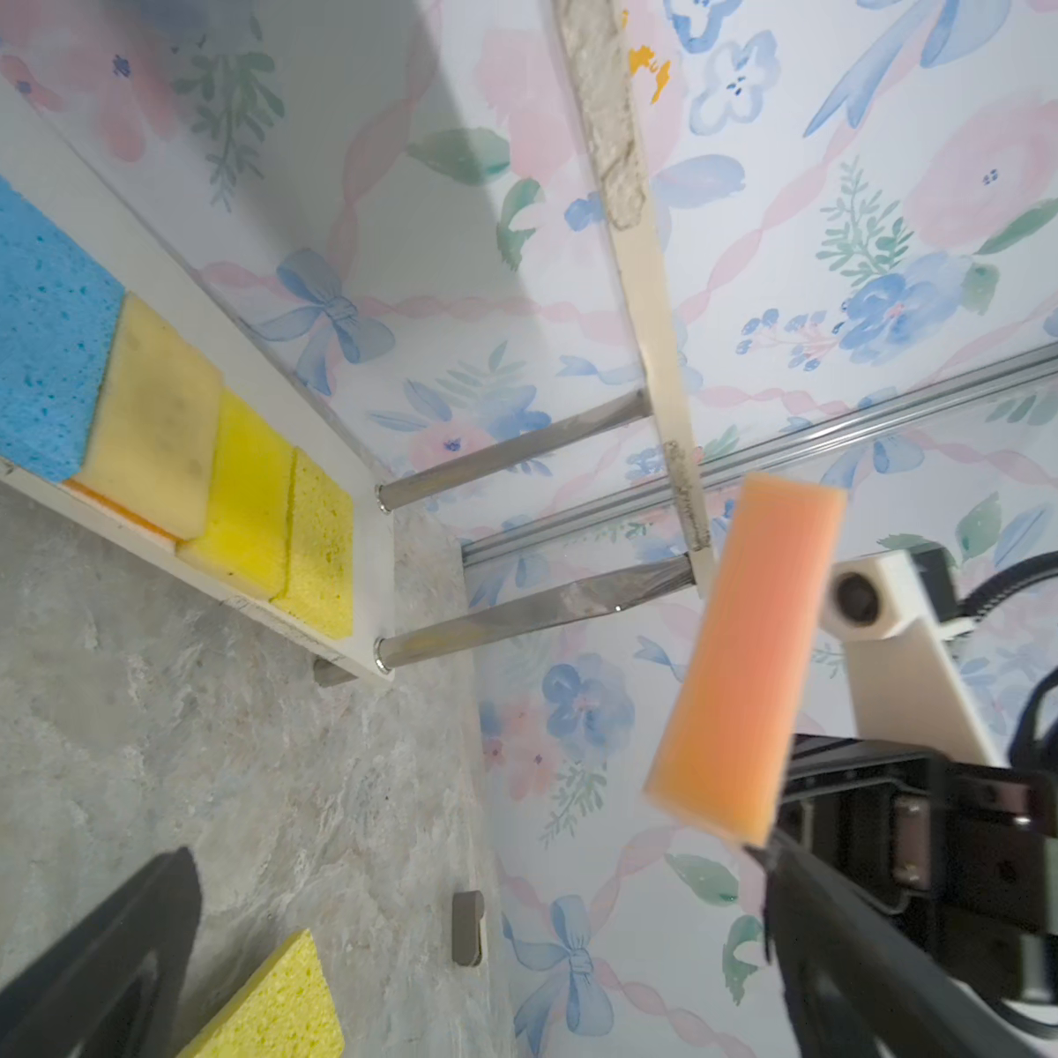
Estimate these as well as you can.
(1) Spin the picture half a turn in its own plane. Which side of the orange sponge at <714, 780> is the yellow sponge at <155, 413> on then, right or left?
A) right
B) left
Solution: A)
(2) In a top-to-bottom list of what's in the photo, would the orange sponge at <714, 780> be placed ahead of the yellow sponge at <155, 413>?
A) yes
B) no
Solution: B)
(3) Scanning this image right to left, as in Arabic, would you reach the yellow sponge at <155, 413> before or after the centre?
A) after
B) before
Solution: A)
(4) If you pan a magnifier downward starting at the photo's top edge, which of the orange sponge at <714, 780> or the yellow sponge at <155, 413> does it pass over first?
A) the orange sponge
B) the yellow sponge
Solution: B)
